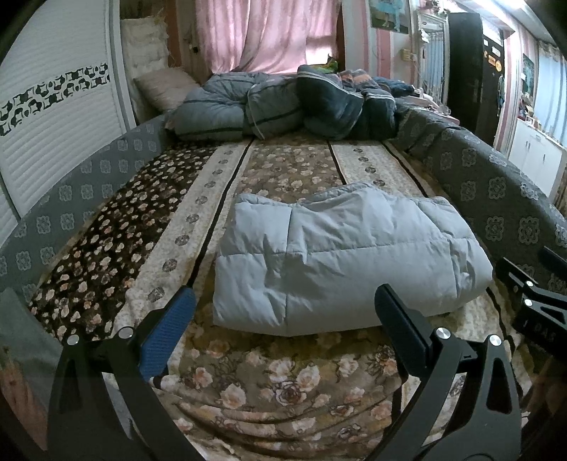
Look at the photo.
> Please tell me the depth of the floral bedspread at <283, 372> as seen from the camera. In inches, please.
The floral bedspread at <283, 372> lies at roughly 12.1in from the camera.
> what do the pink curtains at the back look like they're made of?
They look like they're made of fabric.
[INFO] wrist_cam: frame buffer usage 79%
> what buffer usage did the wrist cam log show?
The log showed frame buffer usage at 79%.
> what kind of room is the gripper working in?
It looks like a bedroom or sleeping area in a home.
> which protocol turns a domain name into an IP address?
DNS
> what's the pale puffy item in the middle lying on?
on the floral bedspread
